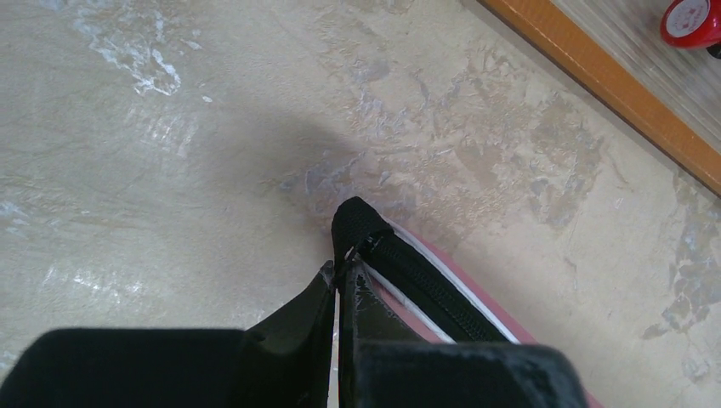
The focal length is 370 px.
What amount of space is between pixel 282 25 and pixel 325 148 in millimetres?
64

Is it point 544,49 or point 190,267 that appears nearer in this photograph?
point 190,267

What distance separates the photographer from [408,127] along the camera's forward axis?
0.212m

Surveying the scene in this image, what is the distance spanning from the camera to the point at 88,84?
0.517 ft

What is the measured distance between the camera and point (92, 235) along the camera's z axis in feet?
0.545

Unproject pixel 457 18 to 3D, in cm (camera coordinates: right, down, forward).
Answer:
(5.4, -11.1, 21.2)

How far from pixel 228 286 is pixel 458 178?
0.148 metres

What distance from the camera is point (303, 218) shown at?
199 mm

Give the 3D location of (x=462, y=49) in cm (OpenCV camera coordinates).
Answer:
(5.8, -9.4, 21.6)

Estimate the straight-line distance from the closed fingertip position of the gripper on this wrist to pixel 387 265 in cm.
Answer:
1.7

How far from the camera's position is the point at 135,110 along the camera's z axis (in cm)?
16.5

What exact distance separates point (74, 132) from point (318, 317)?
0.482 ft

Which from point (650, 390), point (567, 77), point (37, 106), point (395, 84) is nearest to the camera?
point (37, 106)

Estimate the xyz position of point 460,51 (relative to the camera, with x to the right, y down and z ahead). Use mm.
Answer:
(56, -93, 216)

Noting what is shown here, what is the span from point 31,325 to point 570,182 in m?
0.322

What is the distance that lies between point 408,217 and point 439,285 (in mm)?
76

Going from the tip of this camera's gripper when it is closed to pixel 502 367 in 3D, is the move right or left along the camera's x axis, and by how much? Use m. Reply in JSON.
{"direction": "right", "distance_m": 0.020}

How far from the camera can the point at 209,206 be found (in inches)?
7.14

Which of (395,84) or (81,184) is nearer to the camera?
(81,184)

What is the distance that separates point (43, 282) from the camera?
162 millimetres

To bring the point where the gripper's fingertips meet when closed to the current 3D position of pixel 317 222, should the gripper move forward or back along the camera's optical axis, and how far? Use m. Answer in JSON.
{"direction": "forward", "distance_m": 0.054}

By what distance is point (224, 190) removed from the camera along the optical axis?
0.183 meters

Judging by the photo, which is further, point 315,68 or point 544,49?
point 544,49

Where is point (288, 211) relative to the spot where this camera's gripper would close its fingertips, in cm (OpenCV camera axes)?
(-3.4, -2.3, 4.7)

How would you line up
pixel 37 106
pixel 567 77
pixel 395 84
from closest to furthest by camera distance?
pixel 37 106, pixel 395 84, pixel 567 77

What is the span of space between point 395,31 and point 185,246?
6.24 inches

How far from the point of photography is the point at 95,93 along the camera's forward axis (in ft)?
0.521
